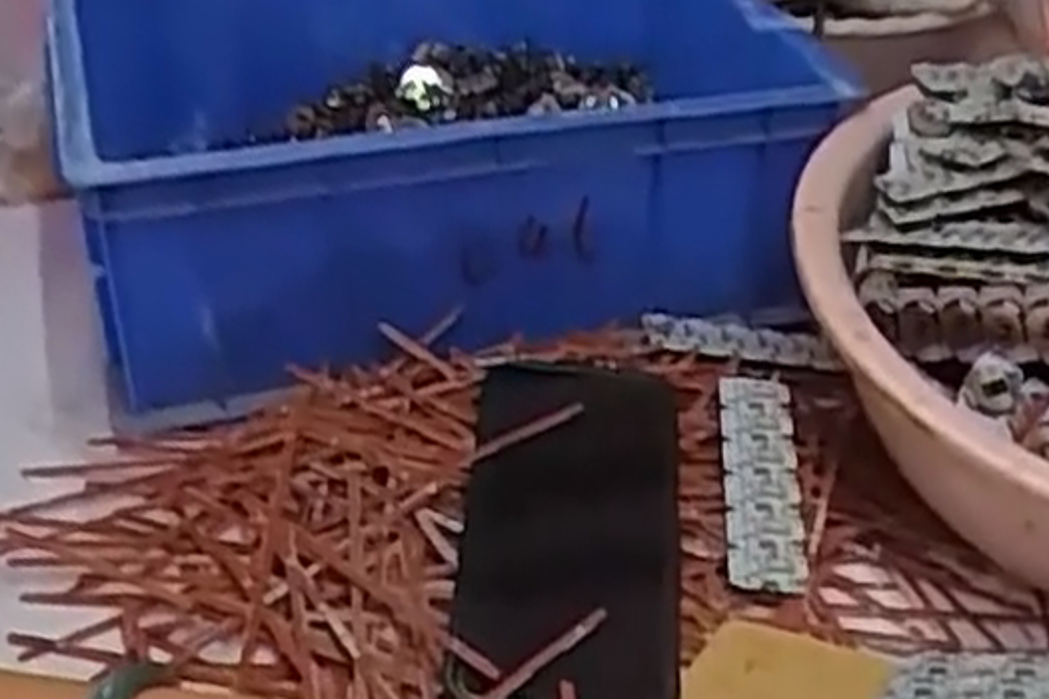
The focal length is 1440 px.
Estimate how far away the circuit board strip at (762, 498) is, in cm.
57.5
